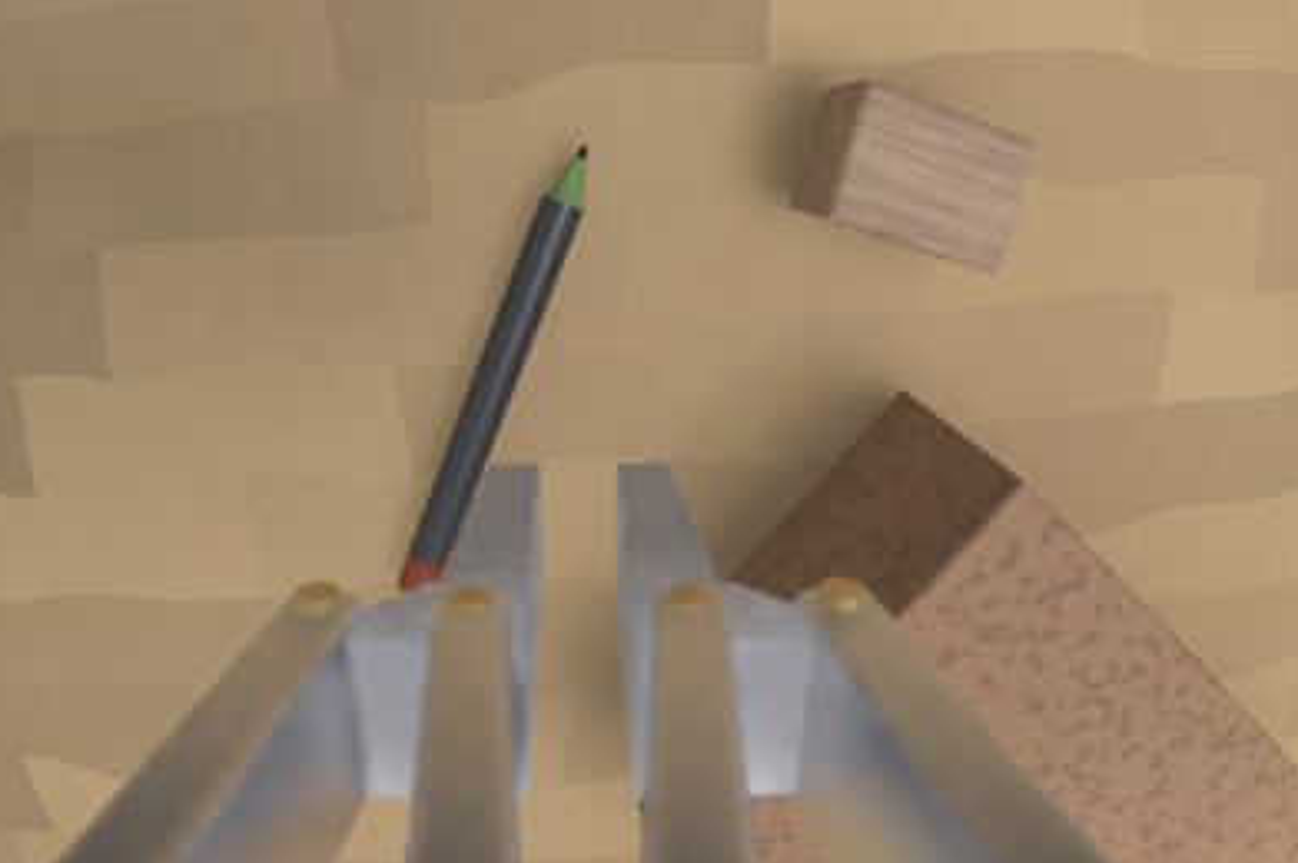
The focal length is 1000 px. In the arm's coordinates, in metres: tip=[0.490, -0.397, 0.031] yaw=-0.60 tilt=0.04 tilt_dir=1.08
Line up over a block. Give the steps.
Block: at (914, 174)
Spot straight below the gripper: (579, 370)
Error right in the picture ≈ 0.070 m
Error up in the picture ≈ 0.049 m
Picture right, in the arm's axes = (cos(yaw), sin(yaw)) = (cos(-0.60), sin(-0.60)) = (0.825, -0.565)
Picture up, in the arm's axes = (-sin(yaw), cos(yaw)) = (0.565, 0.825)
Move = error right × picture right + error up × picture up = 0.070 × (0.825, -0.565) + 0.049 × (0.565, 0.825) = (0.085, 0.001) m
Target = tip + move = (0.490, -0.397) + (0.085, 0.001) = (0.575, -0.396) m
Distance to move = √(0.085² + 0.001²) = 0.085 m
Lined up to begin with (within 0.02 m)? 0.085 ≥ 0.02, so no
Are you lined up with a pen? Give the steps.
Pen: at (496, 376)
Spot straight below the gripper: (579, 370)
Error right in the picture ≈ -0.020 m
Error up in the picture ≈ 0.001 m
Picture right, in the arm's axes = (cos(yaw), sin(yaw)) = (cos(-0.60), sin(-0.60)) = (0.825, -0.565)
Picture up, in the arm's axes = (-sin(yaw), cos(yaw)) = (0.565, 0.825)
Move = error right × picture right + error up × picture up = -0.020 × (0.825, -0.565) + 0.001 × (0.565, 0.825) = (-0.016, 0.012) m
Target = tip + move = (0.490, -0.397) + (-0.016, 0.012) = (0.474, -0.385) m
Distance to move = √((-0.016)² + 0.012²) = 0.02000 m
Lined up (within 0.02 m)? 0.02000 ≥ 0.02, so no
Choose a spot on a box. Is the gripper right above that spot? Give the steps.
Box: at (1087, 735)
Spot straight below the gripper: (579, 370)
Error right in the picture ≈ 0.106 m
Error up in the picture ≈ -0.064 m
Picture right, in the arm's axes = (cos(yaw), sin(yaw)) = (cos(-0.60), sin(-0.60)) = (0.825, -0.565)
Picture up, in the arm's axes = (-sin(yaw), cos(yaw)) = (0.565, 0.825)
Move = error right × picture right + error up × picture up = 0.106 × (0.825, -0.565) + (-0.064) × (0.565, 0.825) = (0.051, -0.113) m
Target = tip + move = (0.490, -0.397) + (0.051, -0.113) = (0.541, -0.510) m
Distance to move = √(0.051² + (-0.113)²) = 0.124 m
Lined up (within 0.02 m)? 0.124 ≥ 0.02, so no
